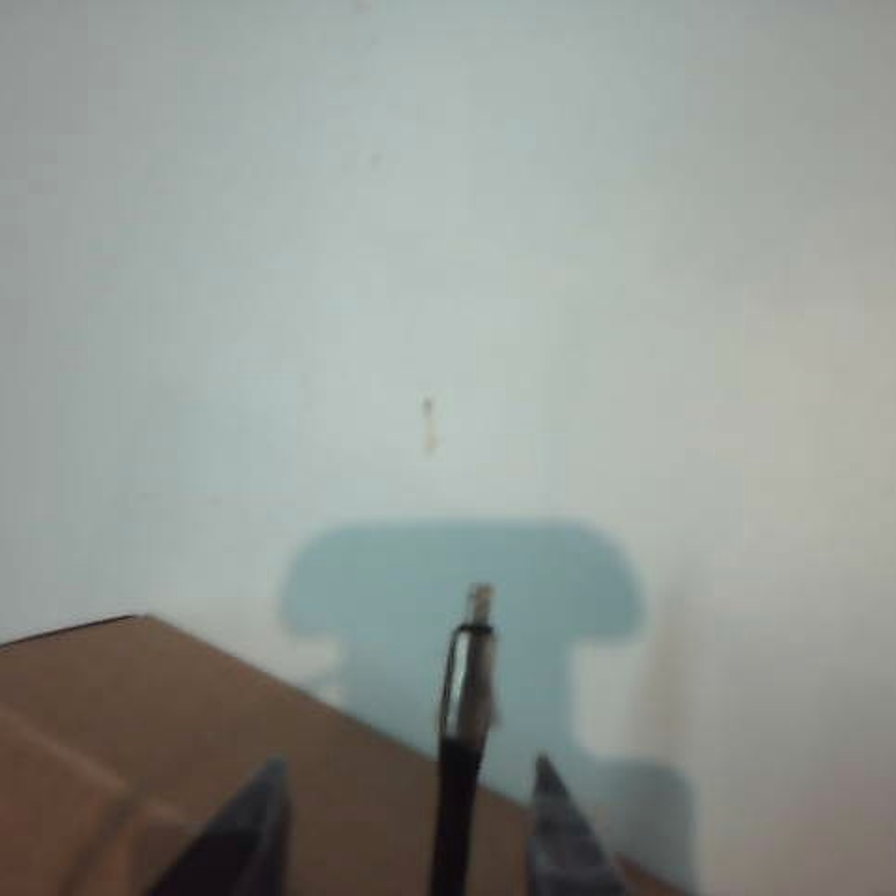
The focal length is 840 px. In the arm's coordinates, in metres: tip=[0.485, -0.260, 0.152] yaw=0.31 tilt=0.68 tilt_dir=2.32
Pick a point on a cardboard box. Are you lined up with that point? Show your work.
Cardboard box: at (62, 760)
Where the gripper would land if it went straight down: (599, 659)
Gap right in the image ≈ -0.083 m
Gap up in the image ≈ -0.014 m
Image right, in the arm's axes = (cos(yaw), sin(yaw)) = (cos(0.31), sin(0.31)) = (0.952, 0.305)
Image up, in the arm's axes = (-sin(yaw), cos(yaw)) = (-0.305, 0.952)
Move = gap right * image right + gap up * image up = -0.083 * (0.952, 0.305) + (-0.014) * (-0.305, 0.952) = (-0.075, -0.039) m
Goal = tip + move = (0.485, -0.260) + (-0.075, -0.039) = (0.410, -0.299) m
Distance to move = sqrt((-0.075)^2 + (-0.039)^2) = 0.085 m
Lined up (within 0.02 m)? 0.085 >= 0.02, so no
